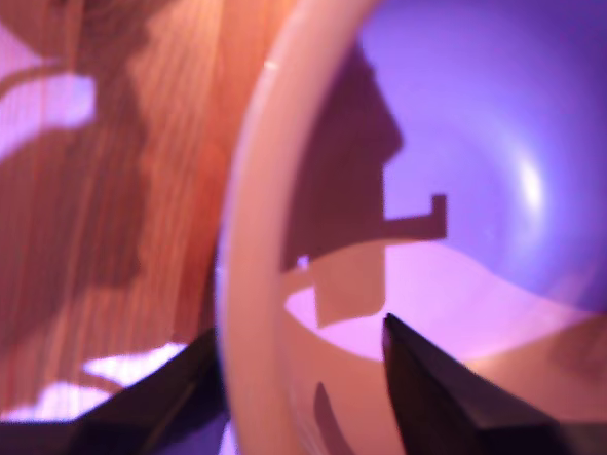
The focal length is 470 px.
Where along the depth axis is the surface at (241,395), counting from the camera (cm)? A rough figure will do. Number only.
8

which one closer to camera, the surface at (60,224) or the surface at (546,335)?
surface at (60,224)

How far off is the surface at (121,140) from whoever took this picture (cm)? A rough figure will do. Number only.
16

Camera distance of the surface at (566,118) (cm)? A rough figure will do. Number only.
18

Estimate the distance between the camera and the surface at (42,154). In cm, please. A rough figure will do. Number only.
16

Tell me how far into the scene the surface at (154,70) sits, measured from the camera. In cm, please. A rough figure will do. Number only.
16

